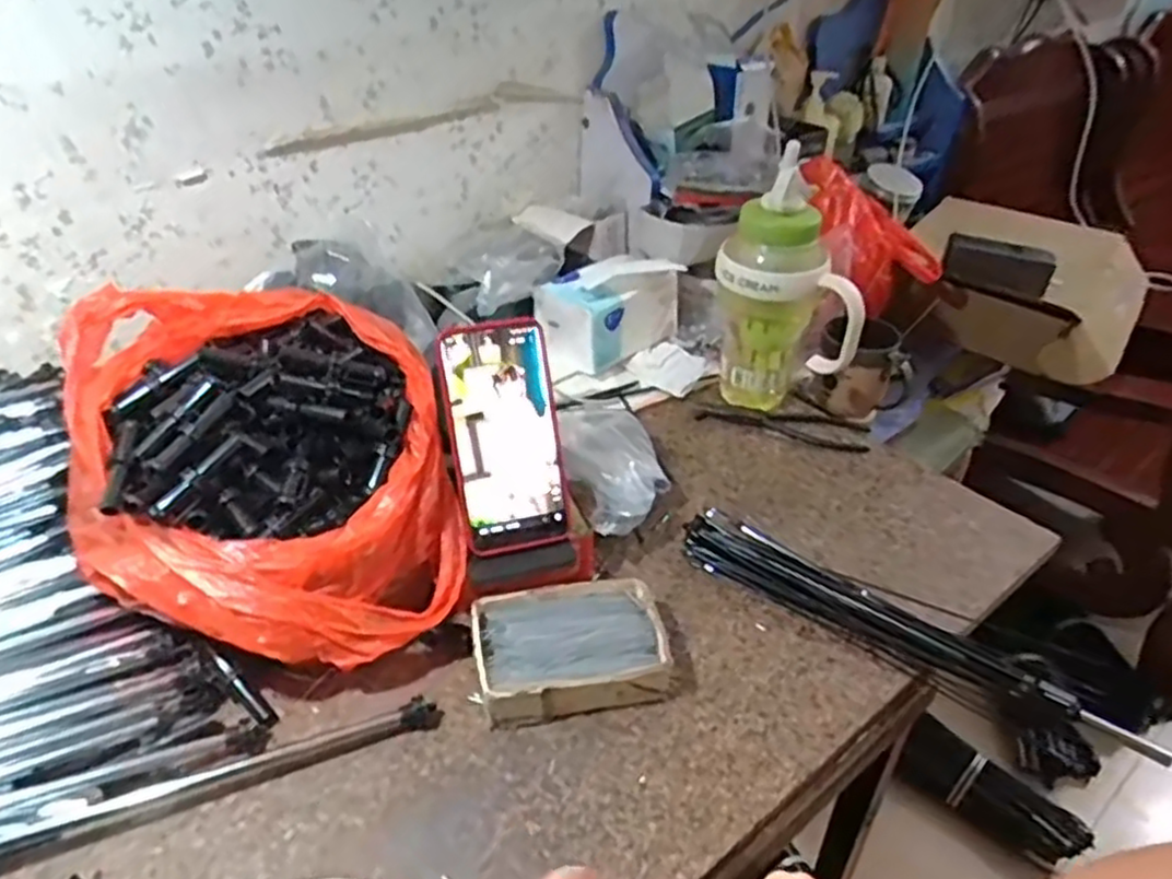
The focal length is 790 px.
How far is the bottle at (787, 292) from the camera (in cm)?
77.1
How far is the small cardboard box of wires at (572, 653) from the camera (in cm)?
55.6
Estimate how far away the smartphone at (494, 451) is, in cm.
56.8
